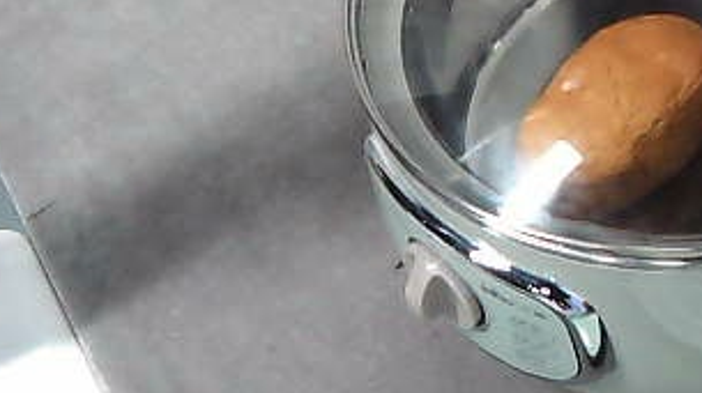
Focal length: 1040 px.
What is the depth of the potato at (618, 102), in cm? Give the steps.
Actual span ~ 5.9 cm
Opposite edges: (577, 51), (675, 173)
Apparent span = sqrt((675 - 577)**2 + (173 - 51)**2) = 156 px
Distance = focal length * actual span / apparent span = 1040 * 5.9 / 156 = 39.3 cm
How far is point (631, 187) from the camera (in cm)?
38.9
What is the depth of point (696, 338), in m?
0.341
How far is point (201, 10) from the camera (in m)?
0.613
